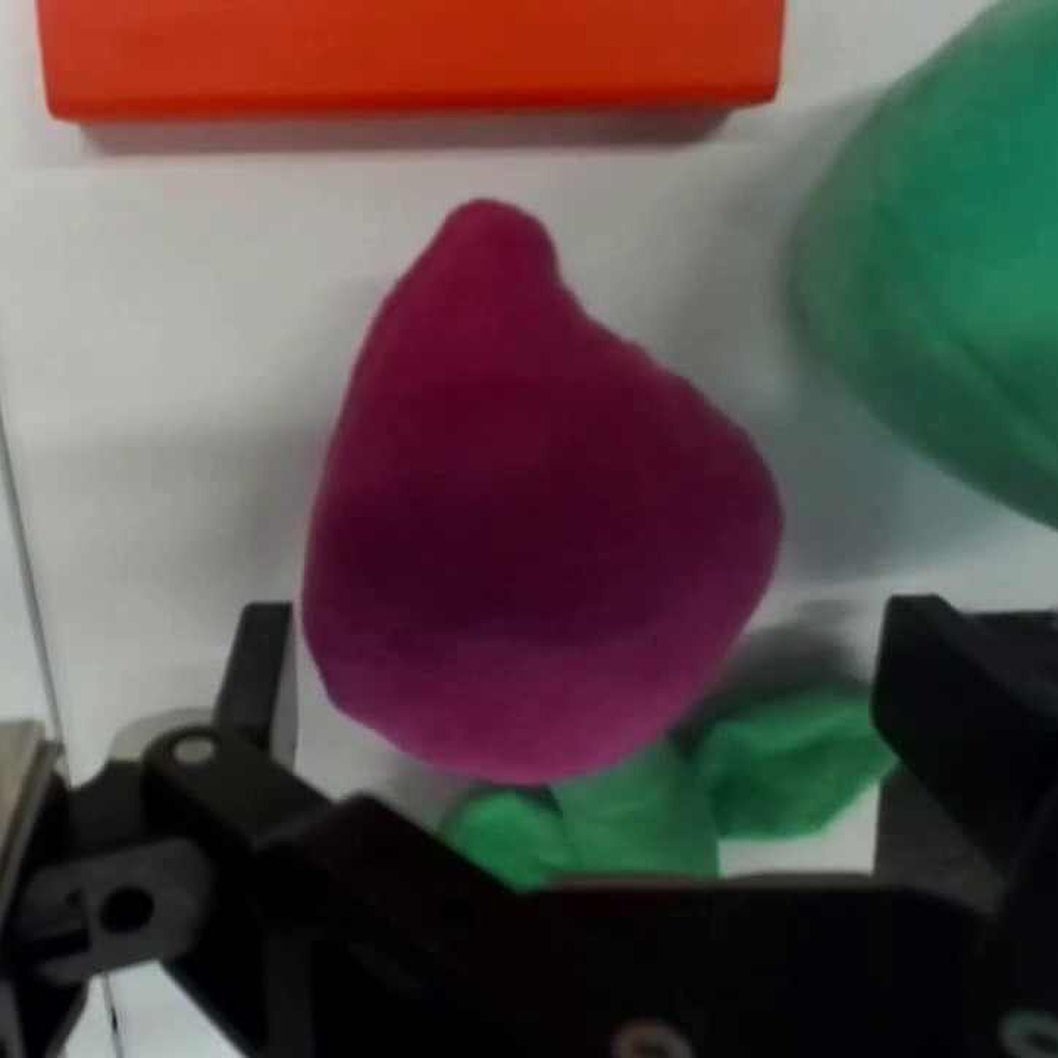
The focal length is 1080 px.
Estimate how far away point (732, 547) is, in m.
0.128
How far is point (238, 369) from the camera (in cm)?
15.7
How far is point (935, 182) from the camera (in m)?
0.112
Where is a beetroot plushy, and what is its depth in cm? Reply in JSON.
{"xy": [551, 519], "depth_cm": 12.3}
